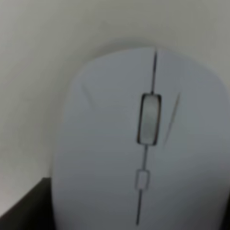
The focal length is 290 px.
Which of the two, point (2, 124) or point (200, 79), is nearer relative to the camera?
point (200, 79)

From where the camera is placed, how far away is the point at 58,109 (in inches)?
4.79

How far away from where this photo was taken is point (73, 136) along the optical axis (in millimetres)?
99

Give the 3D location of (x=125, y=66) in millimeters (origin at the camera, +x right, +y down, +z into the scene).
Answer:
(3, -17, 99)

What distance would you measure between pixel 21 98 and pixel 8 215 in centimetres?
4.9

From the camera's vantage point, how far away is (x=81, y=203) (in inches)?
3.94

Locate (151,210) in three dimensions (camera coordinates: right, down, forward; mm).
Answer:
(12, 33, 100)

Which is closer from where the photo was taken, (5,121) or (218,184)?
(218,184)

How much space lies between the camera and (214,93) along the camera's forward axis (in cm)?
10.0

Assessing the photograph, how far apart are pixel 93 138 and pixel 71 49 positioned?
0.04 metres

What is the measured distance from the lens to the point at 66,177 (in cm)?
9.9

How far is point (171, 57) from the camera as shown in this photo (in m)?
0.10

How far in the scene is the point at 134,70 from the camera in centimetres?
9.9

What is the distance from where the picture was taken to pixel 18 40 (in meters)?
0.12

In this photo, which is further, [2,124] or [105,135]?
[2,124]
